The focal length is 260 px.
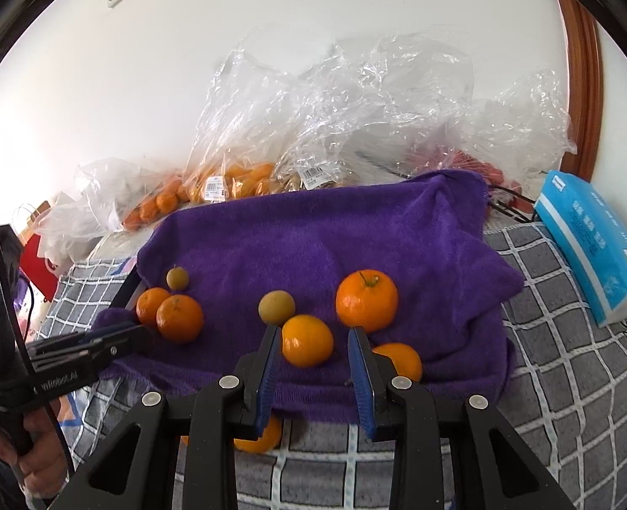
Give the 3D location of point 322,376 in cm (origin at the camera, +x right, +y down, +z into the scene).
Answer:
(0.6, 7.7, 15.4)

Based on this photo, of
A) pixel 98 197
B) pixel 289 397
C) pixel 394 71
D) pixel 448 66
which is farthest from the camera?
pixel 98 197

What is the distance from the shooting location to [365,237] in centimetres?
24.6

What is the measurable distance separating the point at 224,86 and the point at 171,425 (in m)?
0.367

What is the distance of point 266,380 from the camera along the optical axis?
7.9cm

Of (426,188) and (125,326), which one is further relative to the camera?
(426,188)

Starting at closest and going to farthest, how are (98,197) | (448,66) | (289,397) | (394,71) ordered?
(289,397), (448,66), (394,71), (98,197)

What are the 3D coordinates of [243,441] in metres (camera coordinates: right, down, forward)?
(-0.039, 0.102, 0.112)

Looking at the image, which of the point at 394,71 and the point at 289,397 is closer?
the point at 289,397

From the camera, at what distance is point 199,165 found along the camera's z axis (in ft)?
1.200

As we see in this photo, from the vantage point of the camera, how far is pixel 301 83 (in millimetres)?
302

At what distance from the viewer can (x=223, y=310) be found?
0.213 m

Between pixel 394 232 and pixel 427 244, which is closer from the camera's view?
pixel 427 244

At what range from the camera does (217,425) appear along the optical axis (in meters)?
0.055

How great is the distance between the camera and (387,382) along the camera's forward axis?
79 mm

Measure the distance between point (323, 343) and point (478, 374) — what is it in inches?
3.73

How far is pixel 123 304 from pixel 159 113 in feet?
1.239

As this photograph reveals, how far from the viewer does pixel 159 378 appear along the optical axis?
0.480 feet

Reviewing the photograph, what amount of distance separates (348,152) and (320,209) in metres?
0.075

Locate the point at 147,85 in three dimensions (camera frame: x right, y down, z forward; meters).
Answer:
(-0.317, -0.331, 0.341)

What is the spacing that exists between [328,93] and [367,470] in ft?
1.110

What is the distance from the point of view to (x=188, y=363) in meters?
0.177

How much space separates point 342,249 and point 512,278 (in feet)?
0.488
